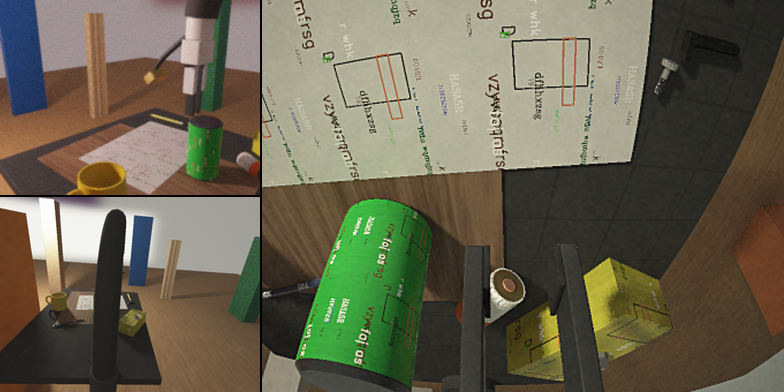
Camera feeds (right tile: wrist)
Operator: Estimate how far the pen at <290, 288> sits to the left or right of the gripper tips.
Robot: 21.8 cm left
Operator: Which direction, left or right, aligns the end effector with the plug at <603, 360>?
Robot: right
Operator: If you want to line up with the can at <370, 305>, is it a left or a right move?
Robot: left
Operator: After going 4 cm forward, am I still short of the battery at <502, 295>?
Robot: yep
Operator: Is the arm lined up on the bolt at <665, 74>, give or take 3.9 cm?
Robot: nope
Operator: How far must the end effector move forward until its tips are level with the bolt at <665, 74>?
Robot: approx. 8.7 cm
